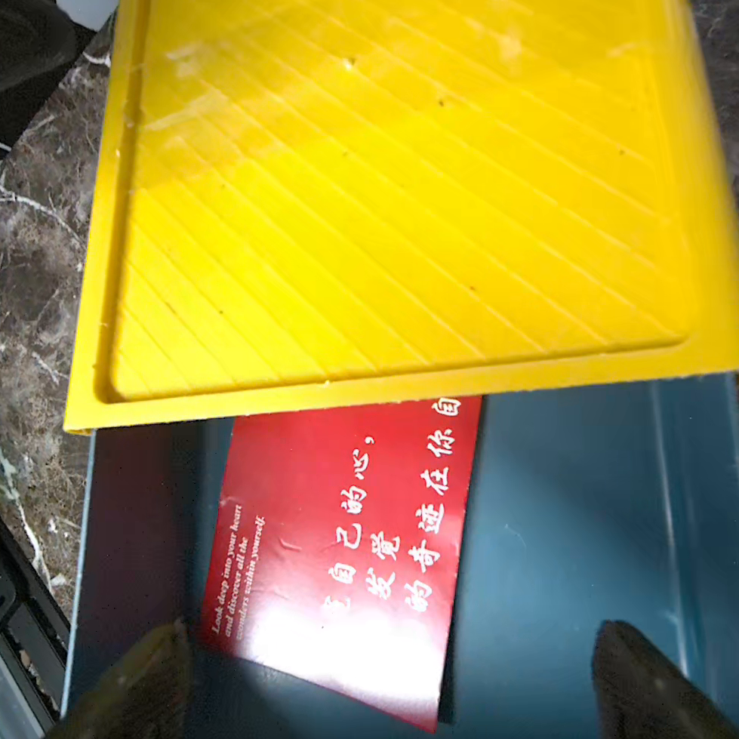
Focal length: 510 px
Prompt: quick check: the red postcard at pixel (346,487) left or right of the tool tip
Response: My answer: left.

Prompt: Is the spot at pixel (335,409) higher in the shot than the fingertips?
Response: Yes.

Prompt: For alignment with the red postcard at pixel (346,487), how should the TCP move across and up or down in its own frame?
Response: It's 0.014 m left and 0.040 m down in the gripper's frame.

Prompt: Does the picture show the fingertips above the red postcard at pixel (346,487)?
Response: No.

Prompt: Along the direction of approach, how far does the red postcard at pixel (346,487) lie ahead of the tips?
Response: About 0.091 m.

